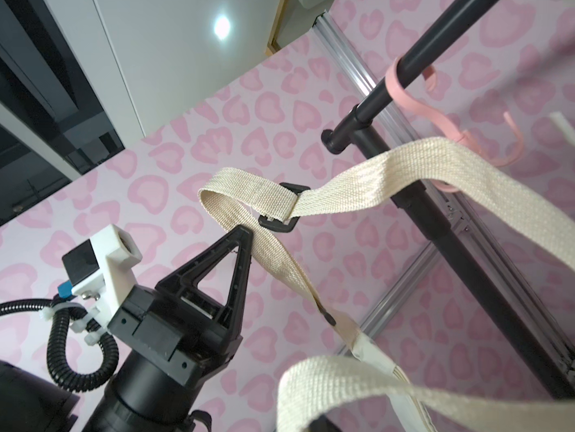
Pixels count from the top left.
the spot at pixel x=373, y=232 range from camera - 69.2 centimetres.
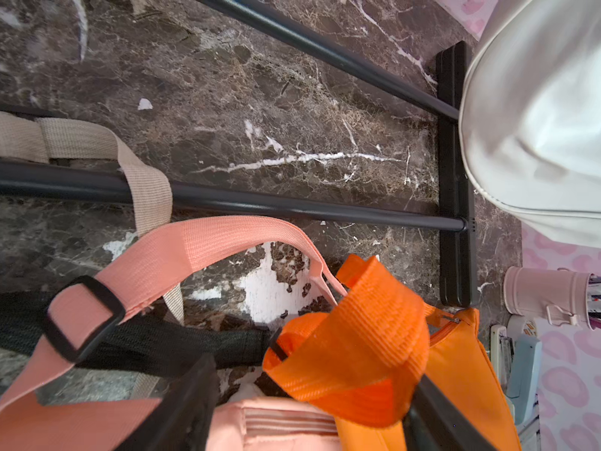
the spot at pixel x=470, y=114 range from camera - 21.4 centimetres.
